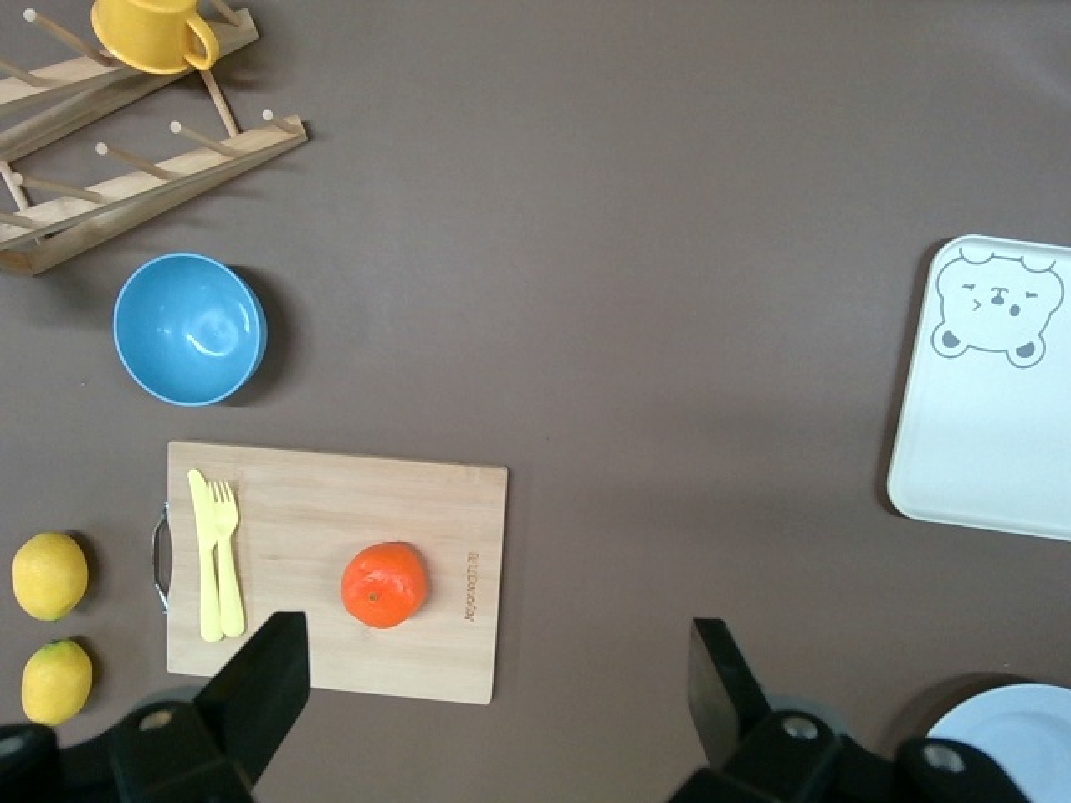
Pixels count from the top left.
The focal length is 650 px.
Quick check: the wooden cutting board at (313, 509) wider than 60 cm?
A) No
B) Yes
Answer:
A
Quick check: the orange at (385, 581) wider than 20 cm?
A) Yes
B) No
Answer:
B
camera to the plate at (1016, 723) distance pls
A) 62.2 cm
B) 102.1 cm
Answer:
A
